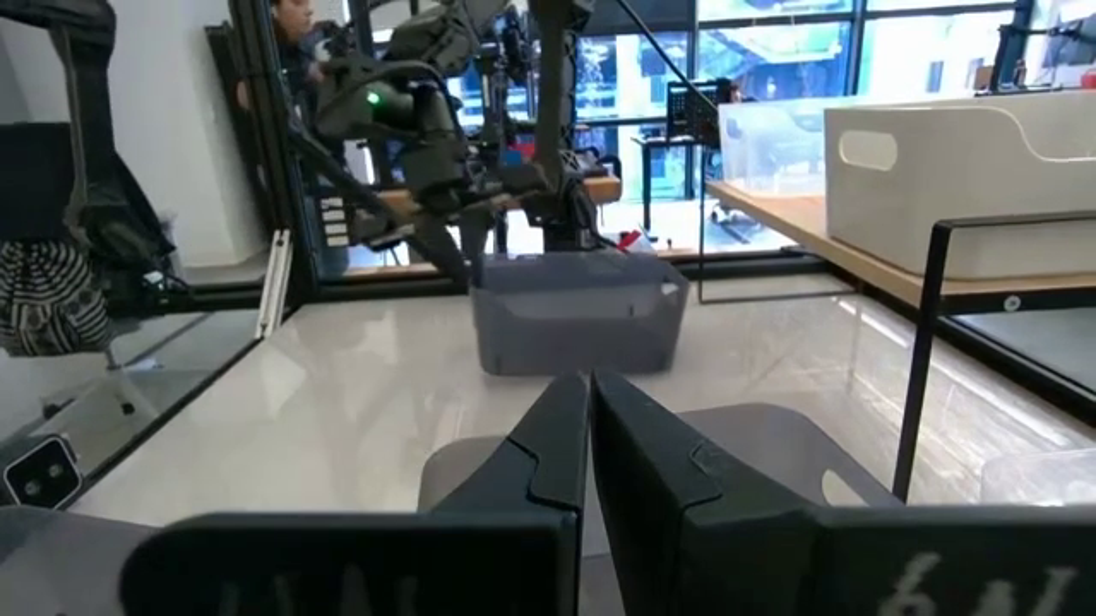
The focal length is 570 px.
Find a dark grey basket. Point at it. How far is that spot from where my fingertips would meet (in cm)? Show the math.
Where the fingertips would meet: at (611, 410), depth ≈ 10.9 cm
Dark grey basket: at (579, 310), depth ≈ 48.4 cm
Ahead = object depth − fingertip depth = 48.4 − 10.9 = 37.5 cm
Right of the fingertips ≈ 0.9 cm
Down from the fingertips ≈ -2.1 cm
Distance = √(ahead² + right² + down²) = √(37.5² + 0.9² + (-2.1)²) = 37.6 cm
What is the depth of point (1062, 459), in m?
0.392
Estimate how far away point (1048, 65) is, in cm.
278.3
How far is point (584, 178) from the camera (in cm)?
69.9
